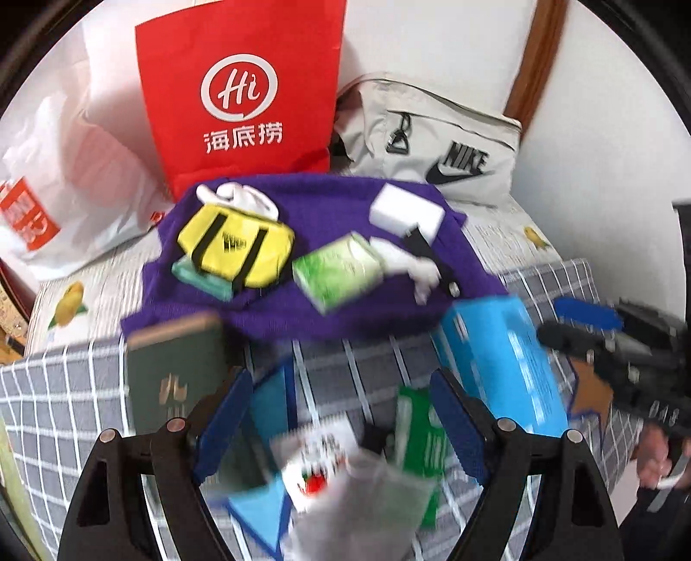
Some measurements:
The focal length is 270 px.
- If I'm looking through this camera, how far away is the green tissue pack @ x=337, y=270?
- I'd say 0.240 meters.
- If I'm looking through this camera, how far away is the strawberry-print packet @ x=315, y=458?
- I'd say 0.174 meters.
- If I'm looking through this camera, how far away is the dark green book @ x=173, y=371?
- I'd say 0.139 meters.
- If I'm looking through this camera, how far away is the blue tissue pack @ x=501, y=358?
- I'd say 0.178 meters.
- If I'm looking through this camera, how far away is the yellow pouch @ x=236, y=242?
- I'd say 0.235 meters.
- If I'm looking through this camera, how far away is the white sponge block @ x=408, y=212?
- I'd say 0.291 meters.
